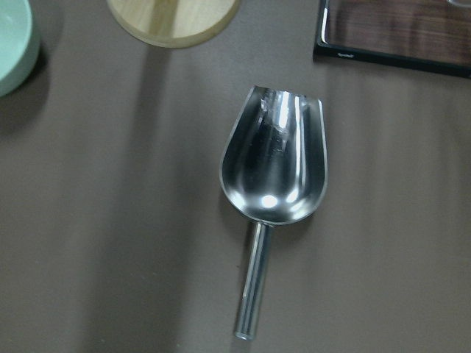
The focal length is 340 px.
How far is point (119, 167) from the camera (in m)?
0.343
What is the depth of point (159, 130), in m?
0.350
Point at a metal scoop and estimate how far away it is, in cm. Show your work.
Pixel: (274, 168)
Edge pixels: (234, 332), (294, 94)
Apparent span = √((294 − 234)² + (332 − 94)²) = 245 px
Actual span ≈ 22.8 cm
Distance = focal length × actual span ÷ apparent span = 340 × 22.8 ÷ 245 = 31.6 cm
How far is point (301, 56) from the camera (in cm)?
37.0
